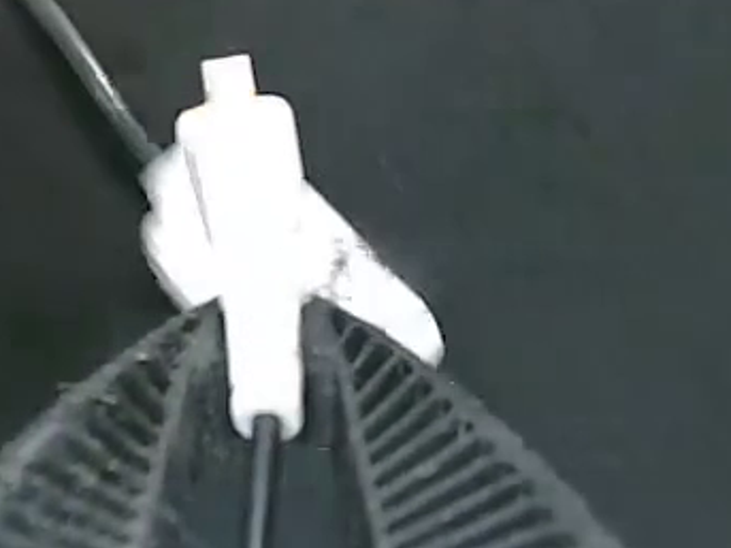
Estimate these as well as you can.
Depth-wise, of the surface at [192, 276] and the surface at [661, 180], the nearer is the surface at [192, 276].
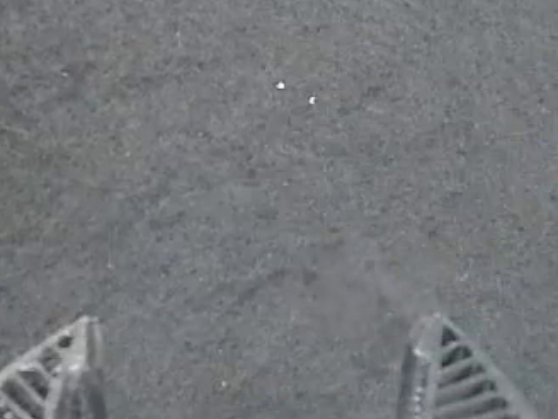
Depth-wise, of the surface at [84, 266] and the surface at [266, 96], the nearer is the surface at [84, 266].
